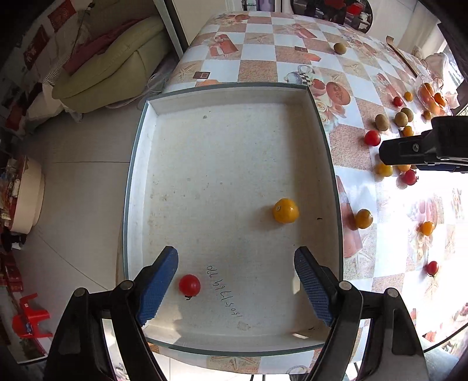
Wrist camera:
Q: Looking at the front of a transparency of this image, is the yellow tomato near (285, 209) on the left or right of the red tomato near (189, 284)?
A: right
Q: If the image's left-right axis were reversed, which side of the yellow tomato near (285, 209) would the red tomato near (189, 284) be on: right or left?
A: right
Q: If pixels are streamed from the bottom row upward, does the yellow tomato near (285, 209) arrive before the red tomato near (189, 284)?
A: no
